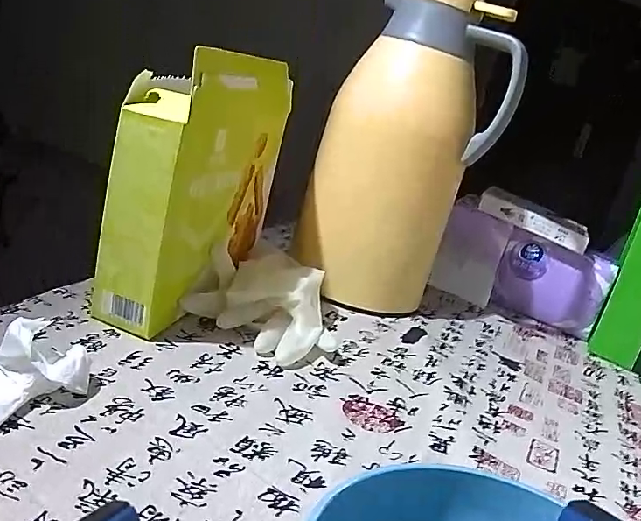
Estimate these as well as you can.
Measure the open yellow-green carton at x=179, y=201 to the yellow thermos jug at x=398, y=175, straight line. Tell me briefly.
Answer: Somewhere around 22.8 cm.
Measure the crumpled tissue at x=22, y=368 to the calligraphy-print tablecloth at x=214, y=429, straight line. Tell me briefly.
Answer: Somewhere around 11.8 cm.
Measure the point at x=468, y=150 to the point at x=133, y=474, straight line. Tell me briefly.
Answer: Somewhere around 41.7 cm.
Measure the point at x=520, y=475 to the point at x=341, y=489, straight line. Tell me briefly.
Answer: Somewhere around 23.0 cm.
